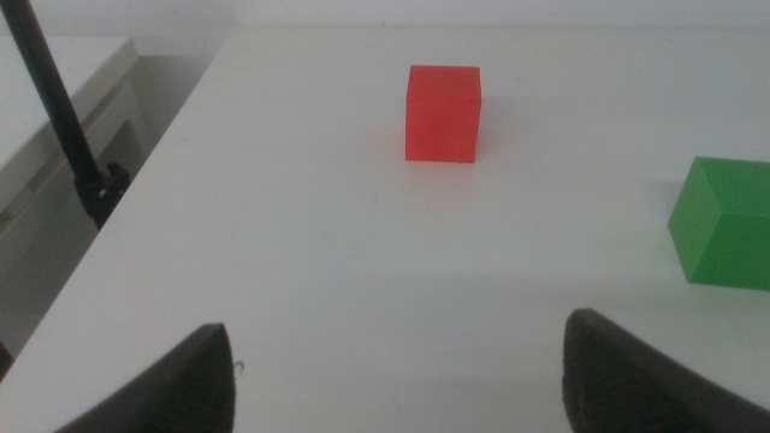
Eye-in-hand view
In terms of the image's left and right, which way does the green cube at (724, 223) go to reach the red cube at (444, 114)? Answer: left
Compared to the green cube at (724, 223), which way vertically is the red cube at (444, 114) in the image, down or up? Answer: up
